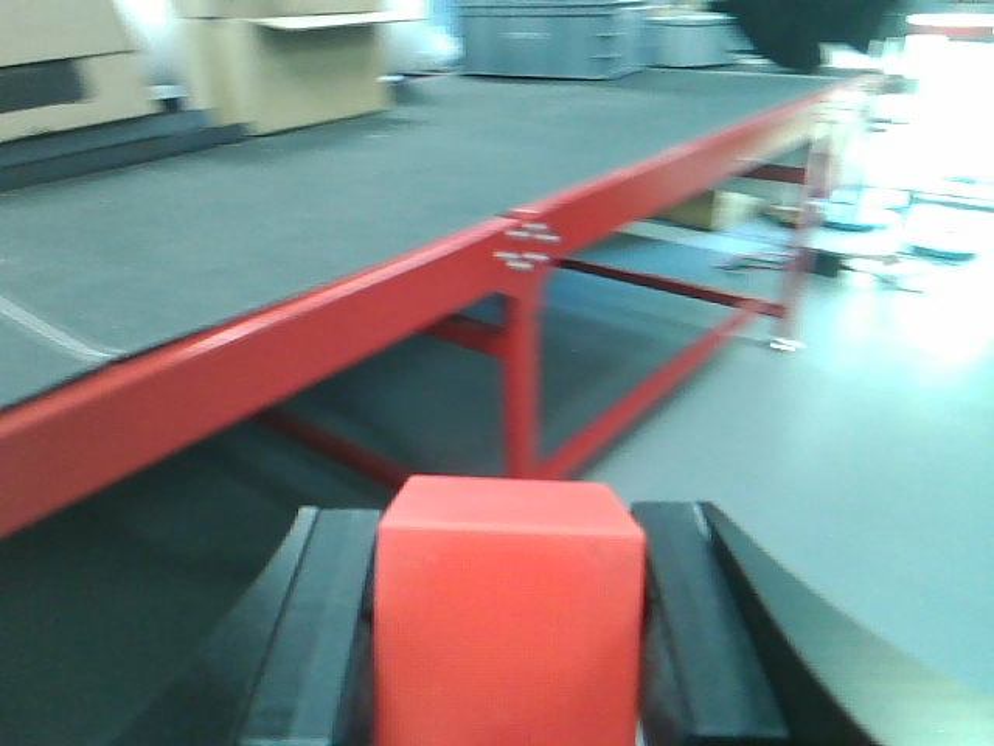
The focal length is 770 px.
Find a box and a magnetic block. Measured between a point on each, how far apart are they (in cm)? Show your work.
Box: pixel (264, 73), depth: about 168.3 cm
Magnetic block: pixel (508, 586), depth: about 9.7 cm
Difference across the image: about 80.1 cm
Depth difference = 168.3 - 9.7 = 158.6 cm
Distance = sqrt(difference across the image^2 + depth difference^2) = sqrt(80.1^2 + 158.6^2) = 177.7 cm
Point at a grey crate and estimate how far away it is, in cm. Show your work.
Position in the image: (519, 39)
Edges: (463, 40), (642, 40)
Size in pixels = 642 - 463 = 179 px
True size: about 57.1 cm
Distance from the camera = focal length * true size / size in pixels = 770 * 57.1 / 179 = 245.6 cm
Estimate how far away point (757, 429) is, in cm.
193.4
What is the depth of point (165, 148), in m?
1.556
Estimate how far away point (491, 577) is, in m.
0.097
